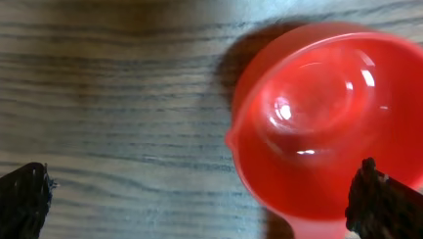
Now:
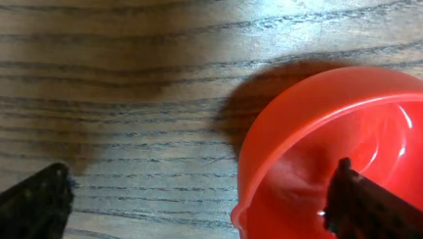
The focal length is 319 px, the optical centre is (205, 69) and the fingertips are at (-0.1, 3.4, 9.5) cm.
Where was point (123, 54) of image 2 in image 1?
[135, 17]
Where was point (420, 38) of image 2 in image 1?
[385, 3]
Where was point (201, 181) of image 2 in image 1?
[202, 129]
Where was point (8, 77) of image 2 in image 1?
[38, 38]
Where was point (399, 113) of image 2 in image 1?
[358, 55]
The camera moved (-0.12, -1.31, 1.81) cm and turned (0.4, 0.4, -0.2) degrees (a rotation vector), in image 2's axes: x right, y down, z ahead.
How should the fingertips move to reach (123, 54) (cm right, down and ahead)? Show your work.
Match in image 1: (135, 17)
Lens distortion: small
Corrected for the turn = (135, 17) rotated by (-0.4, -0.4, 0.2) degrees = (133, 19)
Shift in y = 19 - 54 = -35 px
Pixels from centre = 19 - 69 = -50 px
Depth = (focal length * move down - pixels from centre * move ahead) / shift = (319 * (-1.31) - (-50) * 1.81) / (-35) = (-417.89 - (-90.5)) / (-35) = -327.39 / (-35) = 9.4 cm
Right of the camera = (x - centre x) * depth / focal length = (123 - 205) * 9.4 / 319 = -2.4 cm
Down from the camera = (y - centre y) * depth / focal length = (54 - 69) * 9.4 / 319 = -0.4 cm
From the fingertips = (right, down, depth) - fingertips = (-2.4, -0.4, 9.4) - (-0.1, 3.4, 9.5) = (-2.3, -3.8, -0.1) cm
If I closed now, would that point be between the fingertips? no
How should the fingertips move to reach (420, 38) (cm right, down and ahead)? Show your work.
Match in image 1: (385, 3)
Lens distortion: small
Corrected for the turn = (385, 3) rotated by (-0.4, -0.4, 0.2) degrees = (382, 6)
Shift in x = 382 - 420 = -38 px
Pixels from centre = 382 - 205 = 177 px
Depth = (focal length * move right - pixels from centre * move ahead) / shift = (319 * (-0.12) - 177 * 1.81) / (-38) = (-38.28 - 320.37) / (-38) = -358.65 / (-38) = 9.4 cm
Right of the camera = (x - centre x) * depth / focal length = (420 - 205) * 9.4 / 319 = 6.3 cm
Down from the camera = (y - centre y) * depth / focal length = (38 - 69) * 9.4 / 319 = -0.9 cm
From the fingertips = (right, down, depth) - fingertips = (6.3, -0.9, 9.4) - (-0.1, 3.4, 9.5) = (6.4, -4.3, -0.1) cm
If I closed now, would that point be between the fingertips? no
